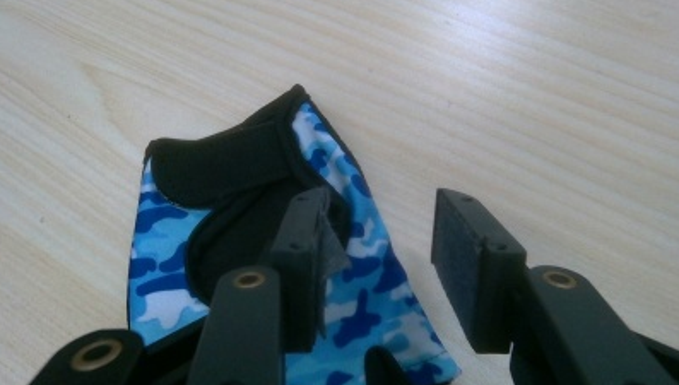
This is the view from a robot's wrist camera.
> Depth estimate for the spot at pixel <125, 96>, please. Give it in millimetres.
About 164 millimetres.
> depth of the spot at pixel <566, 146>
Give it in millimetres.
I'd estimate 153 millimetres.
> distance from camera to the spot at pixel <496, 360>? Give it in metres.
Depth: 0.12 metres.
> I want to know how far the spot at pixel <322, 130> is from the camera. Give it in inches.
About 5 inches.
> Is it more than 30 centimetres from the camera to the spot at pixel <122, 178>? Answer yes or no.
no
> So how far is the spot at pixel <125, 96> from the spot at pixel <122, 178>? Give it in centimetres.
I get 4 centimetres.
